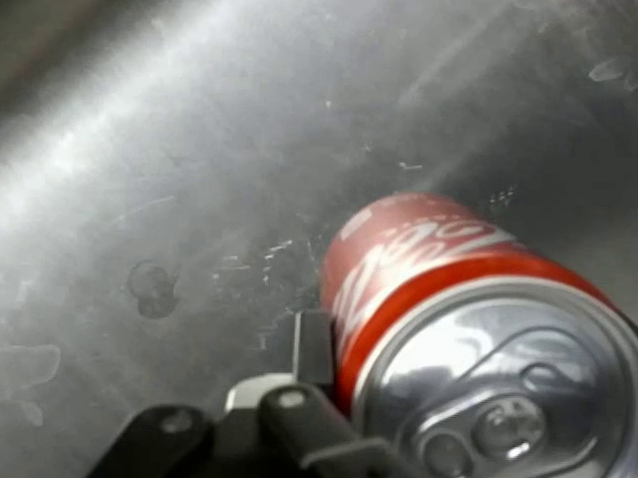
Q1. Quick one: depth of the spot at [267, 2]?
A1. Around 27.4 centimetres

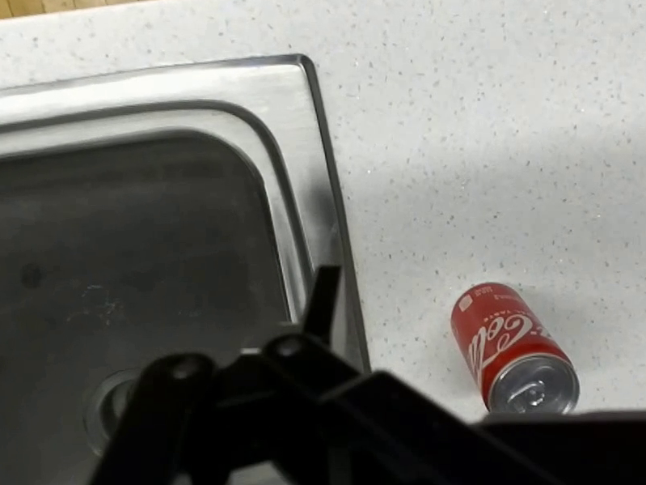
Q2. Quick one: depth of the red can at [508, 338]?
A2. Around 34.4 centimetres

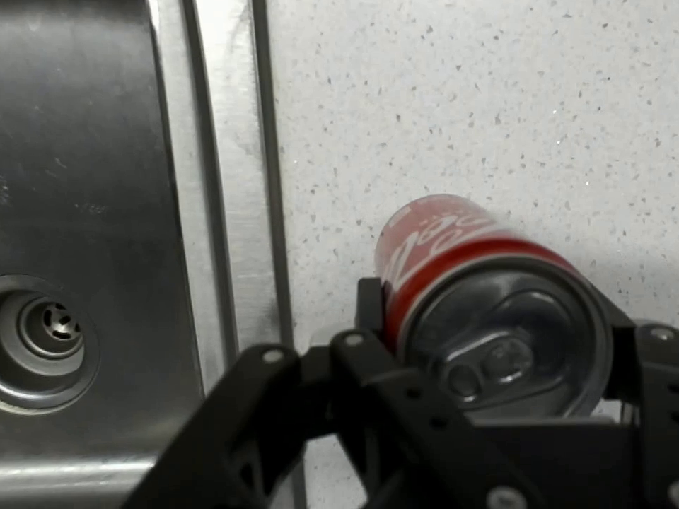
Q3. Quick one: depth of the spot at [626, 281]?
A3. Around 25.9 centimetres

